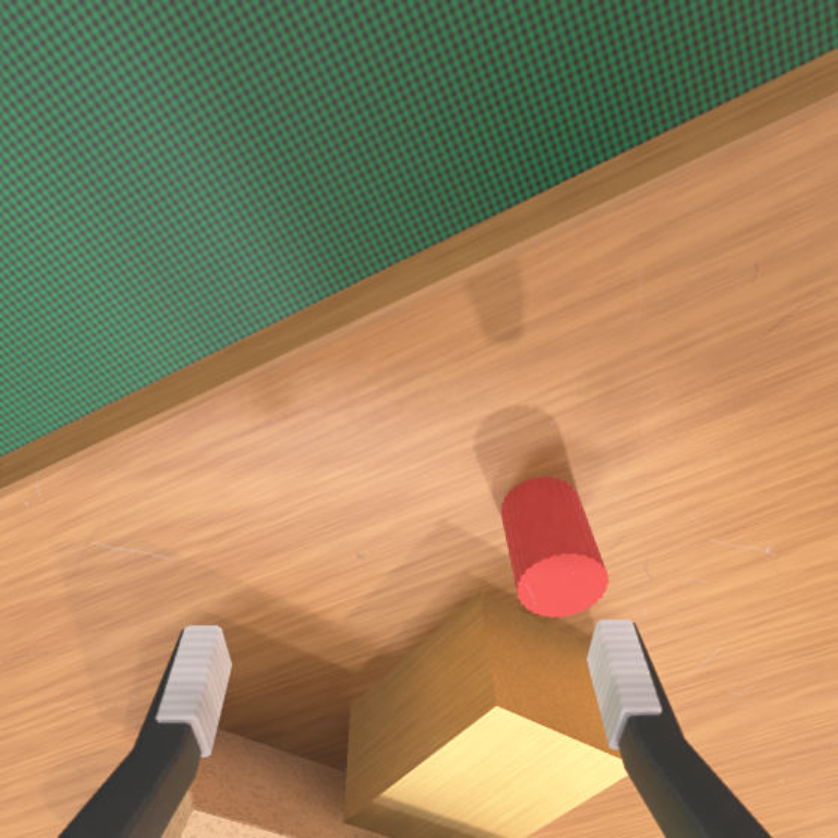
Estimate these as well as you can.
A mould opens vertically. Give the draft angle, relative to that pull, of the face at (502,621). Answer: 0°
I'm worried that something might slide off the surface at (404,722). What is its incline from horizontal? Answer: 90°
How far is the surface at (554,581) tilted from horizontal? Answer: 0°
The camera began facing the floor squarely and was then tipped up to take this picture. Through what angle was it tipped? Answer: 33°
